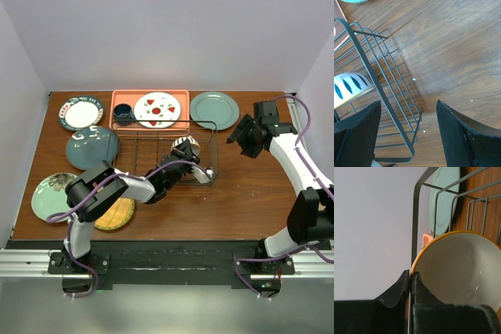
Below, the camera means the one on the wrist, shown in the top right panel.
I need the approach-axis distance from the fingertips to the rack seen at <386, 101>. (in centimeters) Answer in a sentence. The gripper's remaining advance to be level with the rack seen at <386, 101> is 2.9 cm.
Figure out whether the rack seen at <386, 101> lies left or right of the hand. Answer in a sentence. In the photo, the rack seen at <386, 101> is found to the left of the gripper.
